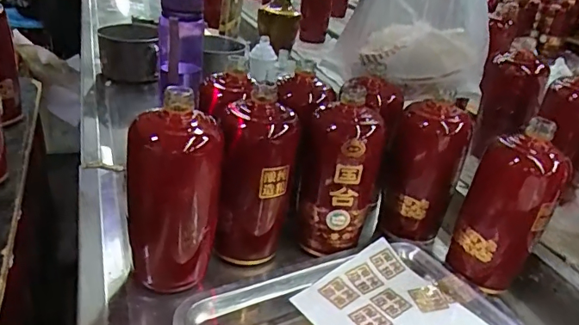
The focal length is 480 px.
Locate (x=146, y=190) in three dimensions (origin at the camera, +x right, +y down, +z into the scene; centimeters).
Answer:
(-13.1, 2.6, 44.4)

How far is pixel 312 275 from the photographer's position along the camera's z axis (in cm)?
50.0

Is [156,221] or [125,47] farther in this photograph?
[125,47]

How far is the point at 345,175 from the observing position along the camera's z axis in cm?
49.0

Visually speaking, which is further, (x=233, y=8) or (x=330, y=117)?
(x=233, y=8)

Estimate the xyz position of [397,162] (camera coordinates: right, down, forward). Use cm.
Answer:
(13.5, -0.1, 60.5)

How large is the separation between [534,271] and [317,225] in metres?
0.246

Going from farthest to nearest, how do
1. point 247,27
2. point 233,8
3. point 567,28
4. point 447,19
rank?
point 567,28 → point 247,27 → point 233,8 → point 447,19

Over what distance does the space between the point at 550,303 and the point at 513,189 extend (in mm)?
131

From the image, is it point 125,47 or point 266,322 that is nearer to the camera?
point 266,322

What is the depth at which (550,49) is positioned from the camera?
149.6 centimetres

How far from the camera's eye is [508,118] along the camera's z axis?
2.356 feet

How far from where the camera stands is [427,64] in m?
0.590

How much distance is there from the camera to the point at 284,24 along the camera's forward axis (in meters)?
1.000

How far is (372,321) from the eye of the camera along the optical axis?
0.466 meters

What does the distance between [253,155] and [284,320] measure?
0.520ft

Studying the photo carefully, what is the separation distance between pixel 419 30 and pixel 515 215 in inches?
9.26

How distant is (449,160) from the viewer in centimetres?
55.0

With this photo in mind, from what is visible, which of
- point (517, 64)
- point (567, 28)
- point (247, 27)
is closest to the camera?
point (517, 64)

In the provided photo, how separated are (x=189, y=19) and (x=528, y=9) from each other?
1.158 meters

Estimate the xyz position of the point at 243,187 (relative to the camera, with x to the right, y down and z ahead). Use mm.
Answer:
(-47, 26, 494)

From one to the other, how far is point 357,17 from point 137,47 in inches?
18.69

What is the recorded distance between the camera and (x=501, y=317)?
486 millimetres
